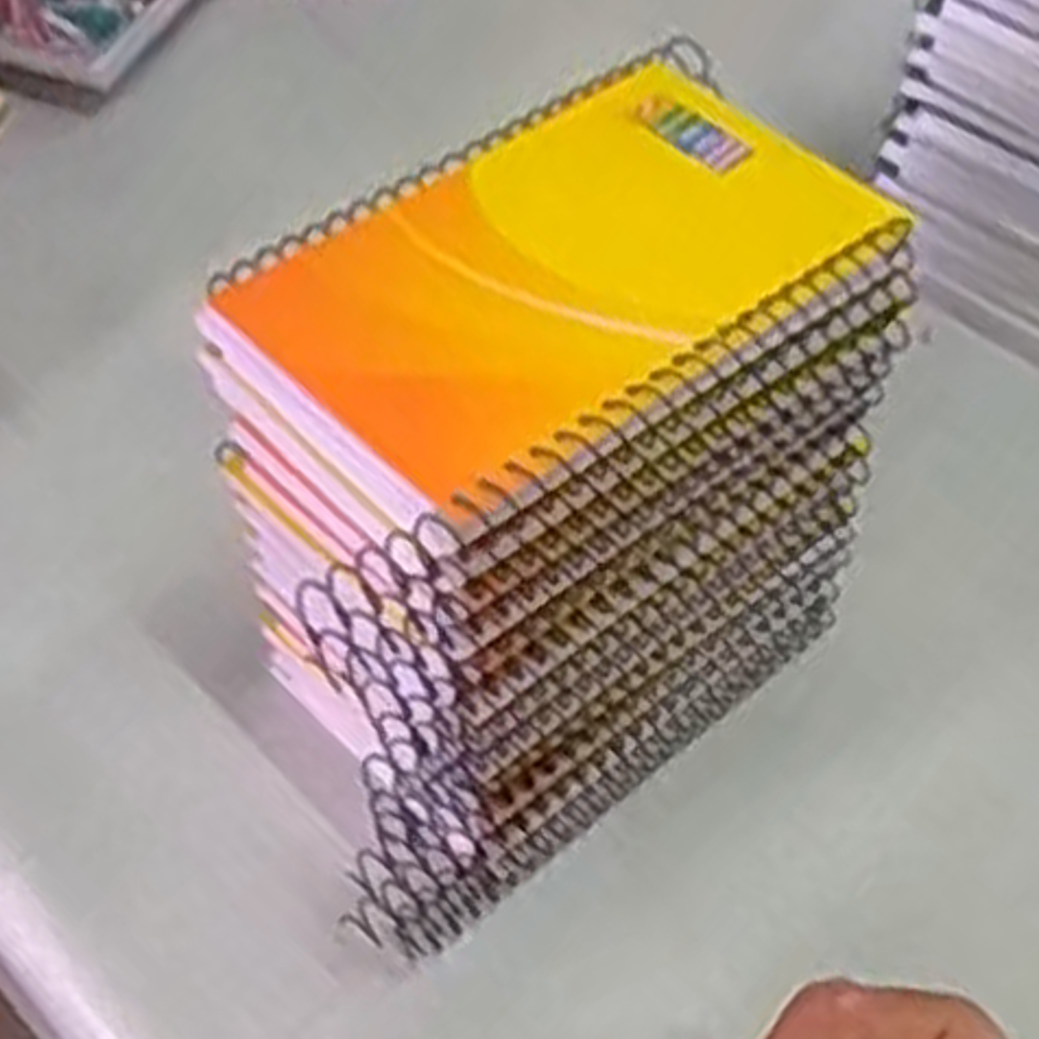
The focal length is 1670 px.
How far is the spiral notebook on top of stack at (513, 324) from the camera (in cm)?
35.5
